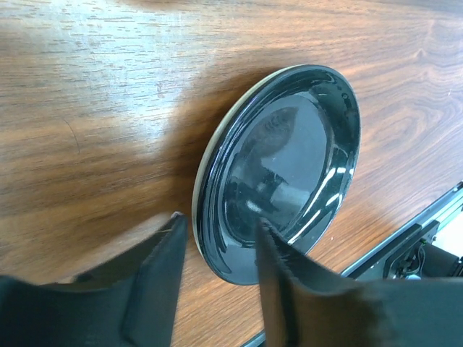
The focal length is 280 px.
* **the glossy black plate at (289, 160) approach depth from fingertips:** 2.2 inches
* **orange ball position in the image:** Orange ball not visible
